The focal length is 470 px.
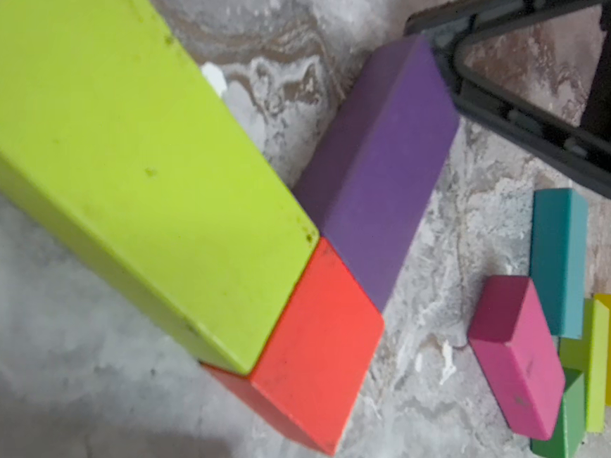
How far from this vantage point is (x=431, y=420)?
153 mm

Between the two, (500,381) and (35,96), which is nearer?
(35,96)

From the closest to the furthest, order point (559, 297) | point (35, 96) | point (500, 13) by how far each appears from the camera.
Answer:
point (35, 96)
point (500, 13)
point (559, 297)

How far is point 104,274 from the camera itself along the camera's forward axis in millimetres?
69

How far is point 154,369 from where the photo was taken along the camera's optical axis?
0.264 feet

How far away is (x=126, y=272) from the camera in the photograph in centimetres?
6.3

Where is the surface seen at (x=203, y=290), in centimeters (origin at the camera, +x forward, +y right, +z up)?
(7.0, -1.6, -0.9)

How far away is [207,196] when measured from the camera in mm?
71

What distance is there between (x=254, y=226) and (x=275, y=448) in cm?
5.1

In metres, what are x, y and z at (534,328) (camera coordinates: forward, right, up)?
(0.177, 0.080, -0.034)

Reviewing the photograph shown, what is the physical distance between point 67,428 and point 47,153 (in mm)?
41

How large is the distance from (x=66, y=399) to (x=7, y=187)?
0.104ft

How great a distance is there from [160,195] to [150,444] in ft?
0.14

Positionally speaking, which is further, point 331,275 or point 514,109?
point 514,109

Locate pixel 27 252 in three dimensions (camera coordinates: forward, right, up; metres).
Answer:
(0.065, -0.041, -0.003)

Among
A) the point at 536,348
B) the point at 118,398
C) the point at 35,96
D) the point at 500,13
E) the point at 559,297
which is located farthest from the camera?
the point at 559,297

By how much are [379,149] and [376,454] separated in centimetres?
7.8

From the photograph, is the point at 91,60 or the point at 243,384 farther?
the point at 243,384

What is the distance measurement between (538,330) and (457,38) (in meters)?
0.11

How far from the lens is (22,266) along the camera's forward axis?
0.06 meters

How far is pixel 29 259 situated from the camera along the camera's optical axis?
0.07 metres

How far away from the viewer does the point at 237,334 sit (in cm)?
7.5

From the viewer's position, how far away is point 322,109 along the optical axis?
0.376ft
